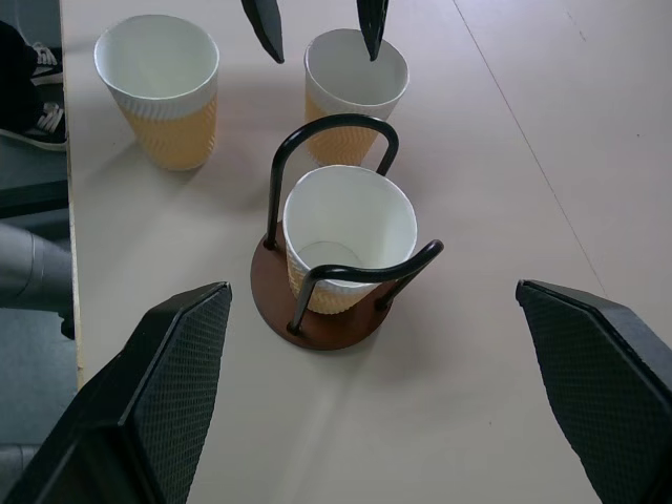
Which of the point at column 641, row 429 and the holder located at column 315, row 315 is the camera farther from? Answer: the holder located at column 315, row 315
Which of the point at column 206, row 313 and the point at column 187, row 67 is the camera farther from? Answer: the point at column 187, row 67
Which of the point at column 565, row 258 and the point at column 405, row 425 is the camera farther from? Answer: the point at column 565, row 258
How far from the camera would you say the point at column 328, row 405 is? [centimeters] Answer: 26.7 centimeters
I'd like to know the distance between the holder located at column 315, row 315 and the point at column 405, row 425. [centimeters] Answer: 9.4 centimeters
Let me know whether the point at column 294, row 448 is farther from the camera than 13 centimeters. Reply YES or NO. Answer: YES
How distant is the point at column 565, row 258 from the point at column 294, row 448? [centimeters] Answer: 27.1 centimeters
